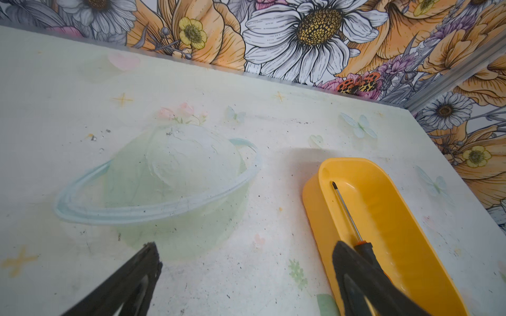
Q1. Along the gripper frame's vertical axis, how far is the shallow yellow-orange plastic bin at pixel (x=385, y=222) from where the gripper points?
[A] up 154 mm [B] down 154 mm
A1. B

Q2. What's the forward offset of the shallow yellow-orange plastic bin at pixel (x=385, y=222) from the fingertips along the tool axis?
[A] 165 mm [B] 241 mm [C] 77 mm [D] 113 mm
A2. A

